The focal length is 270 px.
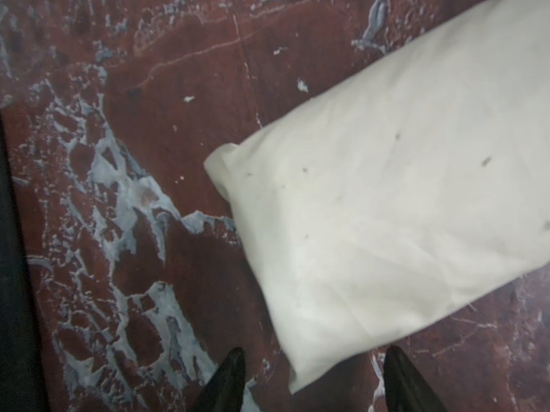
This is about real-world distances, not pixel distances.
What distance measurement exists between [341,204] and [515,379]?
0.10 m

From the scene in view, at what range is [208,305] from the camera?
0.440 ft

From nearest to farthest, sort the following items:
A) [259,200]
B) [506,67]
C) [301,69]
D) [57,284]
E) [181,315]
1. [506,67]
2. [259,200]
3. [301,69]
4. [181,315]
5. [57,284]

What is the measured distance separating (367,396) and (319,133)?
0.347ft

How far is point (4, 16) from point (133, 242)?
0.12 meters

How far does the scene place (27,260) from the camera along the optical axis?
0.17 metres

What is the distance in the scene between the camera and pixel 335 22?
0.329 ft

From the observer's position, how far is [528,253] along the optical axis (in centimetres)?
5.4

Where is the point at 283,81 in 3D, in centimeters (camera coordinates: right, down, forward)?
(0.4, -4.7, 11.0)

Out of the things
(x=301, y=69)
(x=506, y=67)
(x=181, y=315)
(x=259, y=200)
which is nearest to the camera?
(x=506, y=67)

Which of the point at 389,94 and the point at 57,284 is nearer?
the point at 389,94

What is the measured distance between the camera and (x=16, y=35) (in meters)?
0.16

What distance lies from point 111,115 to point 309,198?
118 mm

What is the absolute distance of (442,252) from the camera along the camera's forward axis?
0.06m

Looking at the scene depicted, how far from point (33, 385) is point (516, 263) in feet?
0.74

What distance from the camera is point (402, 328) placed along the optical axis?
0.228ft

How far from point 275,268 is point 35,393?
0.18 meters

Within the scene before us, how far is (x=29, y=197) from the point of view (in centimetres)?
16.6

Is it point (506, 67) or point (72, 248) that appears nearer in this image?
point (506, 67)

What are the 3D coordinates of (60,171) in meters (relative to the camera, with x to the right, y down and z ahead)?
(-0.106, -0.017, 0.156)

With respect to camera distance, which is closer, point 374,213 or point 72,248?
point 374,213

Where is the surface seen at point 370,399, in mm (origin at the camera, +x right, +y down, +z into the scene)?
(41, 76, 111)

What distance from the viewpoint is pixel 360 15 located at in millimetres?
97
